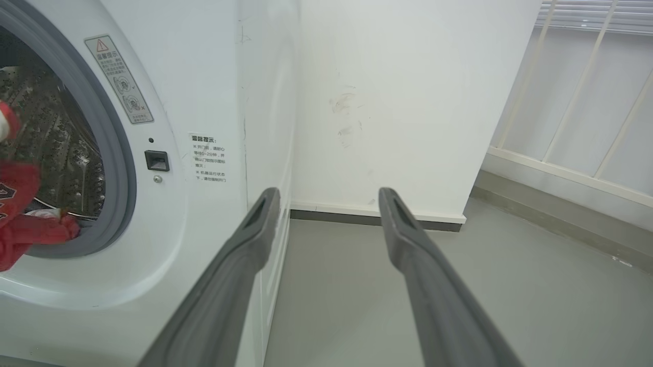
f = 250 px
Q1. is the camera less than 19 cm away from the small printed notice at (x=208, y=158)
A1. no

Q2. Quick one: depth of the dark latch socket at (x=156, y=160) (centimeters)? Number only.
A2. 27.2

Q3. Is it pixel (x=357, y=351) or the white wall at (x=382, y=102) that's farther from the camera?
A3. white wall at (x=382, y=102)

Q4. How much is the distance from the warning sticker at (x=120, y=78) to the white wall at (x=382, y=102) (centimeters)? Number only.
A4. 73.0

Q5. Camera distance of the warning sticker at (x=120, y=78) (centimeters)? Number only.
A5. 23.4

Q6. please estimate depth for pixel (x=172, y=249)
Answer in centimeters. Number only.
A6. 31.3

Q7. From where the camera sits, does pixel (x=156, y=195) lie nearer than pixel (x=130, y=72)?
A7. no

